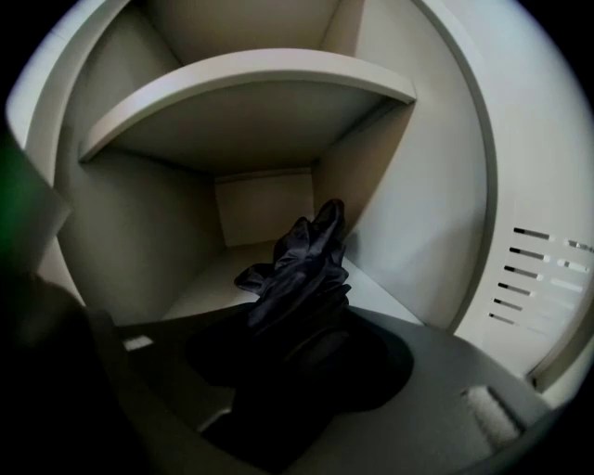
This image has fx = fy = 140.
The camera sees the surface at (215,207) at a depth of 14 inches.
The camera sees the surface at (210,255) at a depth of 12 inches.
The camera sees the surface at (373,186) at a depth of 6 inches.
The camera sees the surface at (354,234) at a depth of 8 inches.
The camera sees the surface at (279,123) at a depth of 6 inches.
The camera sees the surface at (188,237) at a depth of 9 inches.
